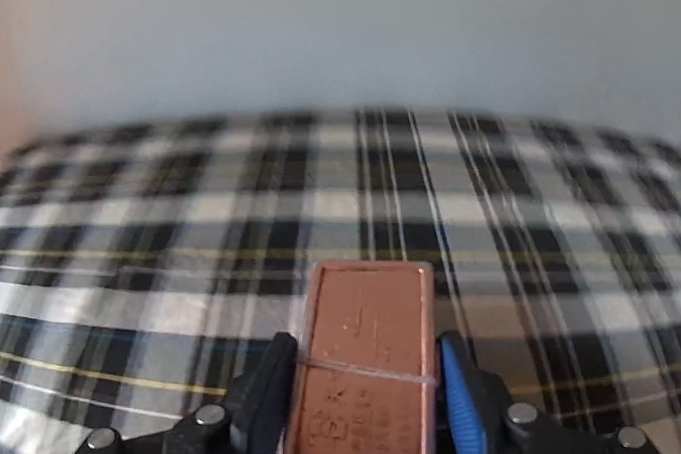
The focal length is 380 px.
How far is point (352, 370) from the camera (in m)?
0.105
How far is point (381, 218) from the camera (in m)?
0.194
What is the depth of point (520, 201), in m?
0.207
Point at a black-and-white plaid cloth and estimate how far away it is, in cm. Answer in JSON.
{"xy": [122, 268], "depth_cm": 16.5}
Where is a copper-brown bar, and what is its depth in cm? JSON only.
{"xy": [361, 423], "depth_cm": 9.5}
